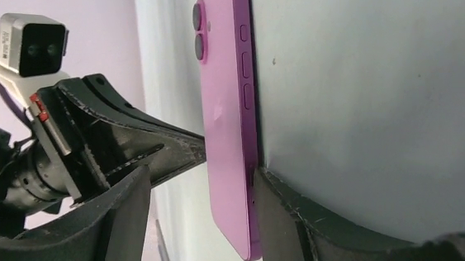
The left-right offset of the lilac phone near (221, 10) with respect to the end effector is 10 millimeters right.
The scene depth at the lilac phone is 162 millimeters.
